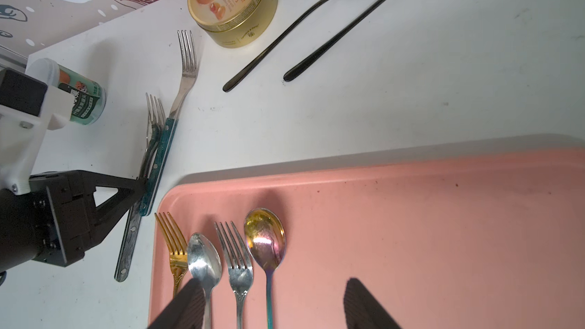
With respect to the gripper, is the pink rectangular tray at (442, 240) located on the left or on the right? Right
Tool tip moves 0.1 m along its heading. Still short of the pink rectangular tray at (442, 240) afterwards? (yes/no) No
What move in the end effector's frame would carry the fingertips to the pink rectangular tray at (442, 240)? 0.126 m to the right, 0.042 m down and 0.069 m forward
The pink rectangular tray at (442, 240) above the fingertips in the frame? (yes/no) Yes
